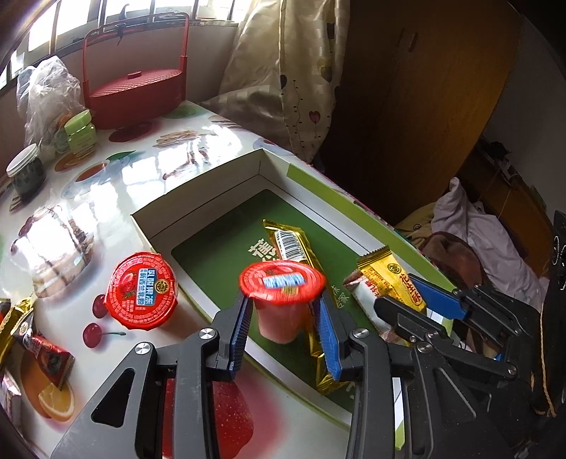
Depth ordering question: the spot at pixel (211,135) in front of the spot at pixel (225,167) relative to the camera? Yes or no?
No.
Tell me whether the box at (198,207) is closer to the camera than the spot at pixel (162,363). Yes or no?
No.
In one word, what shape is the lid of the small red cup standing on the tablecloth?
Round
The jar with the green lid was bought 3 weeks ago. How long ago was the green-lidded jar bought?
It was bought 3 weeks ago.
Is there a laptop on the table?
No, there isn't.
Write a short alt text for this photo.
Black robot grippers work over an open box of packaged snacks on a table with a fruit-patterned cover.
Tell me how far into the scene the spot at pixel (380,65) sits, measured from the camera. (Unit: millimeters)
556 mm.
